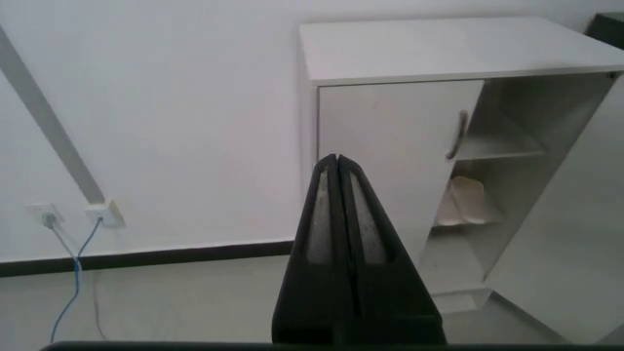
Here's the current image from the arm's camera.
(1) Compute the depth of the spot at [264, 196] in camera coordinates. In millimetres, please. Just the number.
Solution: 784
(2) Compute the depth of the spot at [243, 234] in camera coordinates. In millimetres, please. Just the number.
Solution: 870
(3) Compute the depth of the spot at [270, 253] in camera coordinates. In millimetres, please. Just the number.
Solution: 922
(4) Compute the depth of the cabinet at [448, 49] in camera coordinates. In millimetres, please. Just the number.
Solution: 423
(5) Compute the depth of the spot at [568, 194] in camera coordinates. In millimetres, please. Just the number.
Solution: 517
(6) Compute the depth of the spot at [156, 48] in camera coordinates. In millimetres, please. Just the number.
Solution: 535
